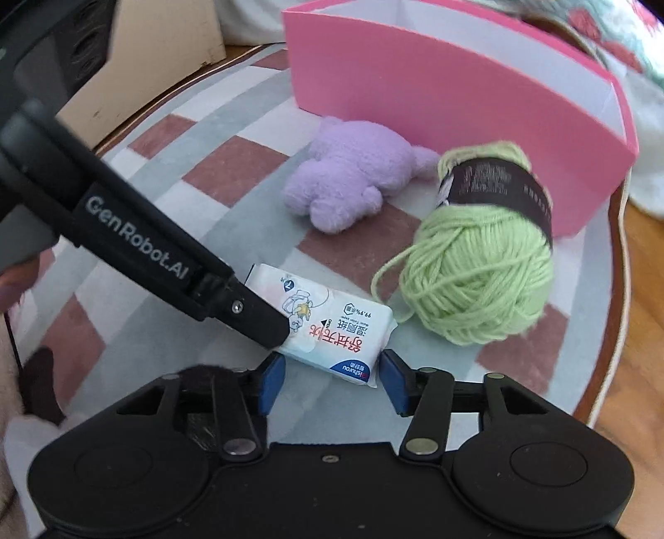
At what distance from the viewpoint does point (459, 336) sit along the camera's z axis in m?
0.145

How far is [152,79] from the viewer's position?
299 millimetres

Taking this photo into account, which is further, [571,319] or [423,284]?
[571,319]

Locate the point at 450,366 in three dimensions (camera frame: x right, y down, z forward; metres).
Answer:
(0.069, 0.045, 0.163)

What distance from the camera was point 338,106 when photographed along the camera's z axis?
0.789 ft

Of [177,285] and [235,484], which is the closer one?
[235,484]

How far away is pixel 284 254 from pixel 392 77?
15.0 cm

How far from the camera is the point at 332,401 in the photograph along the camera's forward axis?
15.7 centimetres

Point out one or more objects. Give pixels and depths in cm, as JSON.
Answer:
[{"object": "rug", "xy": [232, 224], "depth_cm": 21.1}]

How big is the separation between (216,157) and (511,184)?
0.235 metres

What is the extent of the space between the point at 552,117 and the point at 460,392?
165 mm

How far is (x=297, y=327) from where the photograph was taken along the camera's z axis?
15.1 centimetres

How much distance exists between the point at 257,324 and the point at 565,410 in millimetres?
193

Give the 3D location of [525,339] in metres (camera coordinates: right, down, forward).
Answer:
(0.125, 0.033, 0.167)

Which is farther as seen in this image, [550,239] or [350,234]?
[350,234]

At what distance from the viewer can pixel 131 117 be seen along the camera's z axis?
0.310 metres

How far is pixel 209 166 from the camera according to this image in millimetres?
242

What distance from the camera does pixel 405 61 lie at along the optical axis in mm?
165
